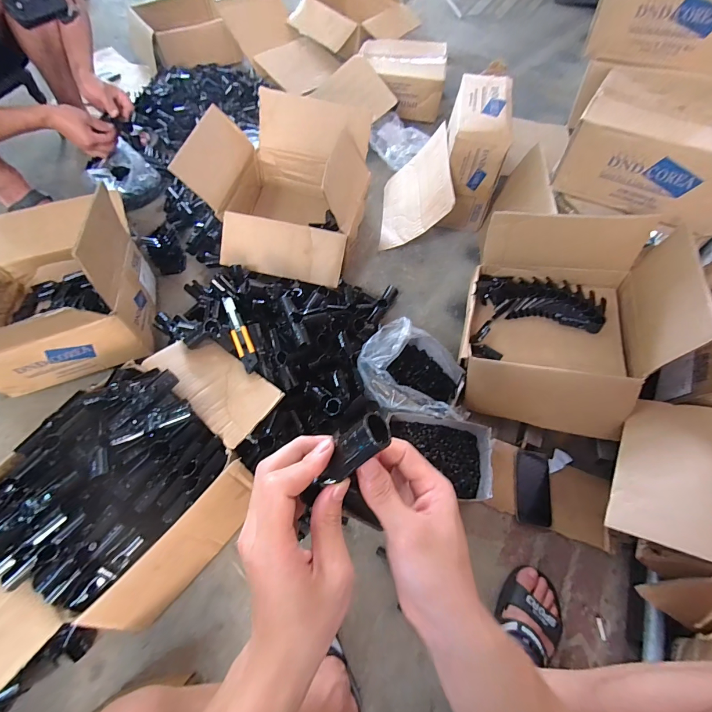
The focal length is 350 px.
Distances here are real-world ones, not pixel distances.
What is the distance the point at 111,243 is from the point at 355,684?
949mm

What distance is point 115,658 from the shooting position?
0.59 m

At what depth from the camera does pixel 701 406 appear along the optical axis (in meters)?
0.61

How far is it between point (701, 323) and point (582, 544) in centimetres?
46.1

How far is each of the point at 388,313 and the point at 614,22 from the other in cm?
81.3

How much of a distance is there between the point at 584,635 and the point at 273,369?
756mm

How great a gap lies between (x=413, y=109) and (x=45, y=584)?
166.3 centimetres

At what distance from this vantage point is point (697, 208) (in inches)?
26.14

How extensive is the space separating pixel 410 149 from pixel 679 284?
2.937 feet

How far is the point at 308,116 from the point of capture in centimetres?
98.6

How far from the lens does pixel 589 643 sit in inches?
24.27

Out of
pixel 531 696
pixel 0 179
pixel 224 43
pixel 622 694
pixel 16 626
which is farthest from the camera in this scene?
pixel 224 43

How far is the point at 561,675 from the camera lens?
46.5cm

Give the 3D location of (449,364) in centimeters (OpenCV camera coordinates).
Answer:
(22.0, 2.0, 81.0)

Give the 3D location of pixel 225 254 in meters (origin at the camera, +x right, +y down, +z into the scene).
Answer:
(-0.327, -0.255, 0.868)

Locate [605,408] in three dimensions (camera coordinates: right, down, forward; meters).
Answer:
(0.477, 0.101, 0.662)

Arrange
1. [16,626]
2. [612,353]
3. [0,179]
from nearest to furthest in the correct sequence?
[16,626] < [612,353] < [0,179]

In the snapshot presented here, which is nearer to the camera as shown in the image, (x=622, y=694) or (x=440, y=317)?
(x=622, y=694)

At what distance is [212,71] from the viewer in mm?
1291

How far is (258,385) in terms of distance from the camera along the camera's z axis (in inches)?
27.12

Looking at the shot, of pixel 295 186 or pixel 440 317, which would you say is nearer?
pixel 440 317

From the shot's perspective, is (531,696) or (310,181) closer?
(531,696)

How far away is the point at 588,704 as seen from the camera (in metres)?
0.41
